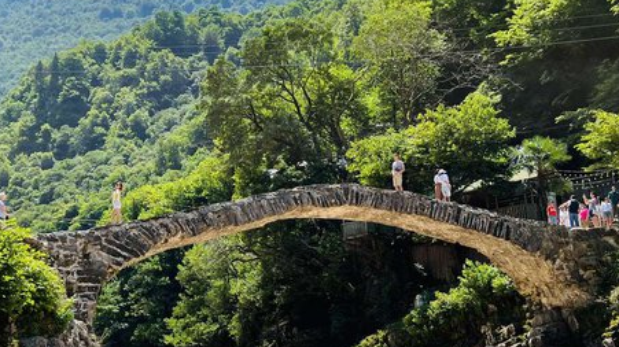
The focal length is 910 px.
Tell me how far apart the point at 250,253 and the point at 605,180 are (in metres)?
14.7

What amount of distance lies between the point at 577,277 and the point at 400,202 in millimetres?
4904

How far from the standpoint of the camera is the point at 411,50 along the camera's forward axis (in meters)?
33.9

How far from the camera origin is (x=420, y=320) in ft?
86.9

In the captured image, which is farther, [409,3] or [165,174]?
[165,174]

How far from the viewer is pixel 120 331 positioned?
151 ft

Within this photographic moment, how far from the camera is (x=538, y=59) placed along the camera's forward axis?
36.7 metres

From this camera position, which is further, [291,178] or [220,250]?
[220,250]

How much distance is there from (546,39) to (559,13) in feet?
3.47

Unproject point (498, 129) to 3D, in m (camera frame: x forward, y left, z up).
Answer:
(29.18, -6.00, 1.39)

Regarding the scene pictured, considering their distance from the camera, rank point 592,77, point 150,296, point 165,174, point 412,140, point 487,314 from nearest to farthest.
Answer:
point 487,314 → point 412,140 → point 592,77 → point 150,296 → point 165,174

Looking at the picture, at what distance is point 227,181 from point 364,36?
1396cm

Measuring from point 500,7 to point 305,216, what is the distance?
2494 cm

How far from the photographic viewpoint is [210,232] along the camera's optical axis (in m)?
18.1

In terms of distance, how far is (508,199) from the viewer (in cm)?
3075

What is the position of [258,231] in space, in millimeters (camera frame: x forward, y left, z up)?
(34374, 1920, -2178)

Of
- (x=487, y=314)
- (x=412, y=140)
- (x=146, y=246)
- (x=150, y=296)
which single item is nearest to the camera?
(x=146, y=246)

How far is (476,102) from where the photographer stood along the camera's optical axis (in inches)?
1167

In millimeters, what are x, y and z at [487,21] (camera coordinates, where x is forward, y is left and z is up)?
(40520, -7815, 6671)

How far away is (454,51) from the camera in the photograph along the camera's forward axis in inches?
1512

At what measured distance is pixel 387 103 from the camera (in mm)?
36940

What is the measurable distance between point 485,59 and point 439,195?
1590 centimetres

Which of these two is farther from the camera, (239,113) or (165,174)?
(165,174)
